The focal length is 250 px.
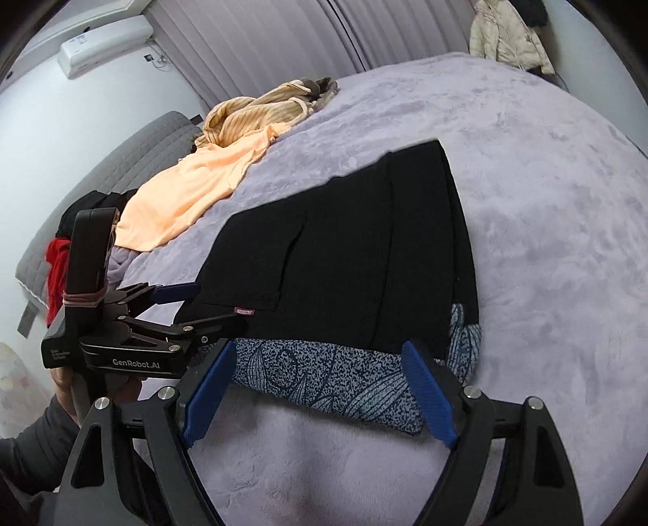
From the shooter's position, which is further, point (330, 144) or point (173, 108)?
point (173, 108)

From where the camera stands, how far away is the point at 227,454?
0.153m

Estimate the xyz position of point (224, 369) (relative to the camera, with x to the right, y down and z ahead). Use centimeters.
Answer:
(-3.9, 4.0, 9.6)

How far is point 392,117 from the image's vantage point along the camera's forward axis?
0.396 meters

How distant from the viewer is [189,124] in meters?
1.428

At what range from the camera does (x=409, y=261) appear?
14.0 cm

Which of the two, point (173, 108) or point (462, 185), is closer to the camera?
point (462, 185)

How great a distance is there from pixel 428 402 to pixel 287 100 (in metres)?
0.996

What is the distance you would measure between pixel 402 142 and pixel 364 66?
1499mm

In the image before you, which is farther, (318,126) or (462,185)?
(318,126)

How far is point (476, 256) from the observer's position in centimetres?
15.9

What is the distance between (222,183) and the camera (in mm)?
571

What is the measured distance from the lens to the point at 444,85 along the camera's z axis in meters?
0.449

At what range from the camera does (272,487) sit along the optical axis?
0.123 m

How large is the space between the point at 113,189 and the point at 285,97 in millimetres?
1043

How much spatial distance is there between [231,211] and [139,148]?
1314mm

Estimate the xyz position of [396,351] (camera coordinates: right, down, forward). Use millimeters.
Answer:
(41, 39, 121)
